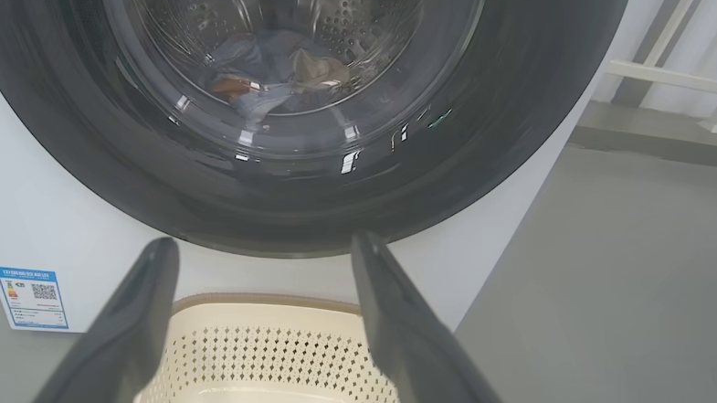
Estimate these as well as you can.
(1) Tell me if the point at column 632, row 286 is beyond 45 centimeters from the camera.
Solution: yes
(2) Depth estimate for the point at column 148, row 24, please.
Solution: ~35.5 centimeters
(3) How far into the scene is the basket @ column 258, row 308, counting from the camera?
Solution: ~51.7 centimeters
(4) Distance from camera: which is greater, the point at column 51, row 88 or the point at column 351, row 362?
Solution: the point at column 351, row 362
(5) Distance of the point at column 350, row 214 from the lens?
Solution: ~43.3 centimeters
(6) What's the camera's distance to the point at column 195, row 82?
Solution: ~38.8 centimeters
